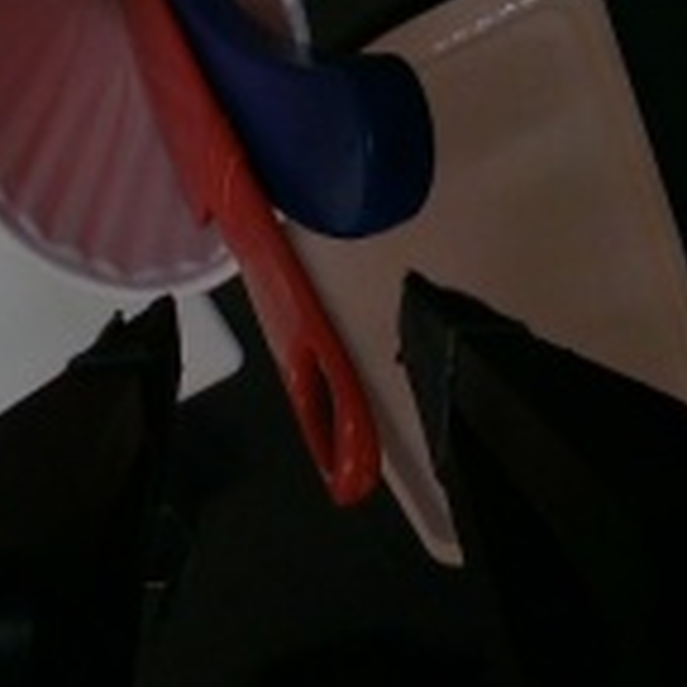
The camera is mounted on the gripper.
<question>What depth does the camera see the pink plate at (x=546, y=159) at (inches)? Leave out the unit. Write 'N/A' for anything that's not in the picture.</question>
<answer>11.5</answer>
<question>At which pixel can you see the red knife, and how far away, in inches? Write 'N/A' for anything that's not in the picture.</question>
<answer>(x=260, y=226), 6.2 in</answer>
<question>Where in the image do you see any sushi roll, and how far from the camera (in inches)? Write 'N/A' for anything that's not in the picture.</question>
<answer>N/A</answer>
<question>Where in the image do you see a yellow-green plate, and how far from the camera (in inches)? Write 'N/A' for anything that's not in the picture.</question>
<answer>N/A</answer>
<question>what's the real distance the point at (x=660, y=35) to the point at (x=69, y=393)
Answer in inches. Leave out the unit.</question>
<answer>9.4</answer>
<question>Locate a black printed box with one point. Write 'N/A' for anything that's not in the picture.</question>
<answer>N/A</answer>
